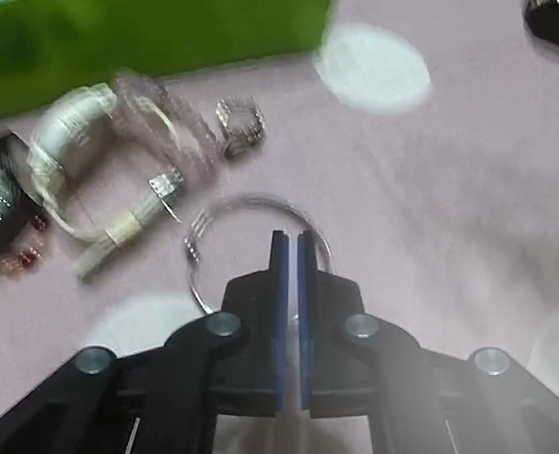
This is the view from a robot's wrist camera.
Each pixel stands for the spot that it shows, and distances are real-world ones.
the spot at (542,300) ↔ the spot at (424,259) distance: 7.0 cm
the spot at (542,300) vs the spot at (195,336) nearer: the spot at (195,336)
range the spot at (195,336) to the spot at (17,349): 11.2 cm
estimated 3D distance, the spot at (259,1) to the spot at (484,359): 17.6 cm
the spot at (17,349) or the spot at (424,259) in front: the spot at (17,349)
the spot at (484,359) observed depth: 7.4 cm
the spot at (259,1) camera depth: 17.7 cm
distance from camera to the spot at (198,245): 17.4 cm
